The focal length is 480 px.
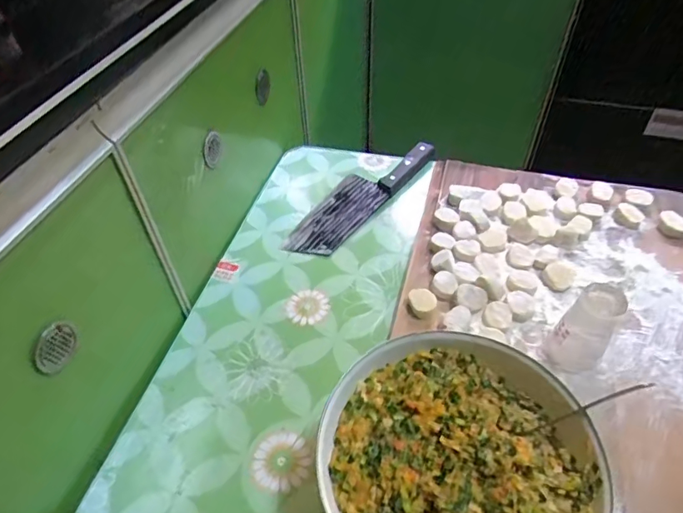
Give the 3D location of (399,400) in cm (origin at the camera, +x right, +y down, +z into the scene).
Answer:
(4.6, 11.5, 38.5)

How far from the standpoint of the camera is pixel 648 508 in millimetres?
392

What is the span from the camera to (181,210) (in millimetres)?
923

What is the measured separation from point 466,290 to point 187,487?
1.097ft

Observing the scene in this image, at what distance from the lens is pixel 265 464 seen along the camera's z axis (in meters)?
0.45

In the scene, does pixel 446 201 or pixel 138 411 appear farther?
pixel 446 201

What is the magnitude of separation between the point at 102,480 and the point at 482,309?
1.334ft

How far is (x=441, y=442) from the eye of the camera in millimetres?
358

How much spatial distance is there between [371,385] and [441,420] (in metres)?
0.06

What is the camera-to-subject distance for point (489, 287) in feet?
1.74

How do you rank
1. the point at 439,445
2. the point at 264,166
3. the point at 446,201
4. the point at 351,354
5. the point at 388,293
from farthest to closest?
the point at 264,166, the point at 446,201, the point at 388,293, the point at 351,354, the point at 439,445

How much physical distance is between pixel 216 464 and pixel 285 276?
0.23m

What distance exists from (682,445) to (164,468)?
468 millimetres

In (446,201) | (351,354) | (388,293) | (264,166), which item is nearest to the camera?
(351,354)

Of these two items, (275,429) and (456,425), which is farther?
(275,429)

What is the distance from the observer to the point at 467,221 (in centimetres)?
60.1

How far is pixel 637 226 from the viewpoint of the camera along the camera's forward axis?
1.971 ft

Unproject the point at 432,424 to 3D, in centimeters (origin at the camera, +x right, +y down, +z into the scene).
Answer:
(6.9, 12.8, 36.7)

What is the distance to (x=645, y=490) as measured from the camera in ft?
1.31

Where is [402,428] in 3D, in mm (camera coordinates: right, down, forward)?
(47, 131, 367)

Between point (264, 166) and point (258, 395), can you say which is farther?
point (264, 166)

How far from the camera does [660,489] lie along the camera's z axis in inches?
15.82

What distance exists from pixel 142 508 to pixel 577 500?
0.35 m
